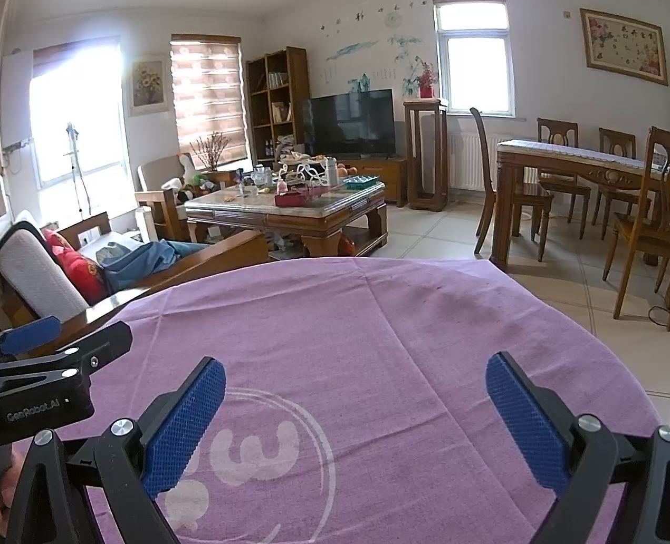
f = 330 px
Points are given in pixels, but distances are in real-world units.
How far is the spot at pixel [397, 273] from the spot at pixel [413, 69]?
Best guess: 3409mm.
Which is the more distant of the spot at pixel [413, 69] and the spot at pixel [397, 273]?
The spot at pixel [413, 69].
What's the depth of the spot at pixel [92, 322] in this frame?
The camera is 654mm from the spot at pixel [92, 322].
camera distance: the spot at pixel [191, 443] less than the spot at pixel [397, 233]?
Yes.
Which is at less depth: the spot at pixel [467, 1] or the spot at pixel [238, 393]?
The spot at pixel [238, 393], by the look of it.
